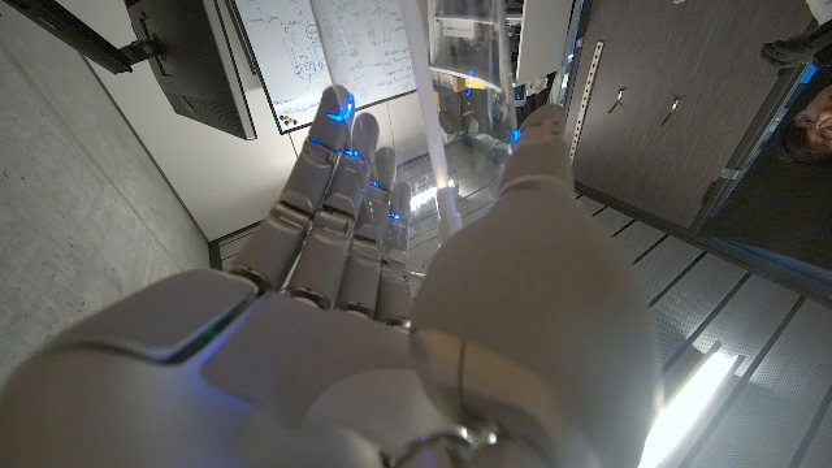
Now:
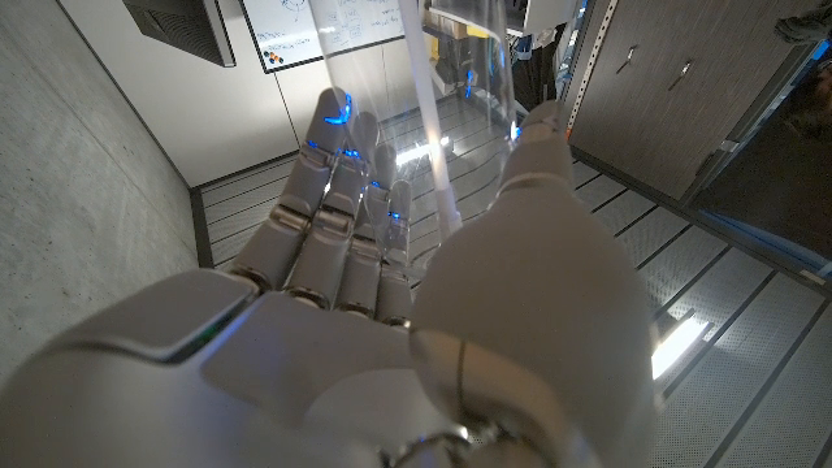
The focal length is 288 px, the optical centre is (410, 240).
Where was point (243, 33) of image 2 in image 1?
[261, 102]
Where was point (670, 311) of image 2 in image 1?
[695, 344]
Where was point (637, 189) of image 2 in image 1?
[644, 219]
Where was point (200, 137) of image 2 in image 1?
[220, 194]
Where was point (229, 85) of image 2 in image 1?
[248, 146]
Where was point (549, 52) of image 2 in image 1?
[542, 98]
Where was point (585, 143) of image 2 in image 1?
[587, 178]
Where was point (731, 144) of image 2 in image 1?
[732, 172]
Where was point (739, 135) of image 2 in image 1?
[738, 163]
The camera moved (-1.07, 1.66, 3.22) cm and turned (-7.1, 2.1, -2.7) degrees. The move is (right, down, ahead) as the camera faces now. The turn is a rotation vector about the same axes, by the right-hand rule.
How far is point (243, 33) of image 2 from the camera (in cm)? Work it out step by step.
In image 1: (261, 102)
Lens distortion: small, but non-square pixels can throw off triangulation
Depth ≈ 186.2 cm
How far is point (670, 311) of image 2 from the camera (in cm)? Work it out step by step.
In image 1: (695, 344)
Lens distortion: small
Corrected for the turn = (695, 344) rotated by (7.1, -2.1, 2.7) degrees = (661, 314)
Parallax in x = 661 − 670 = -9 px, too small to triangulate
Depth ≈ 144.0 cm
